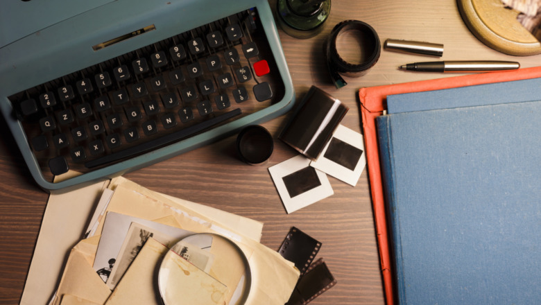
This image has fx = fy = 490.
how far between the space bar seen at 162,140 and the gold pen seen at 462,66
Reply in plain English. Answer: distance from the space bar seen at 162,140 to the gold pen seen at 462,66 is roughly 12.0 inches
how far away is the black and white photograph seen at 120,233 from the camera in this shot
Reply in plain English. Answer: The black and white photograph seen at 120,233 is at a depth of 19.1 inches.
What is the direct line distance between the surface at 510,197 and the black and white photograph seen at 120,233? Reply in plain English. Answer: The vector from the surface at 510,197 to the black and white photograph seen at 120,233 has a length of 15.1 inches.
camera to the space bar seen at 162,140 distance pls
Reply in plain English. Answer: Looking through the camera, the space bar seen at 162,140 is about 18.9 inches away.
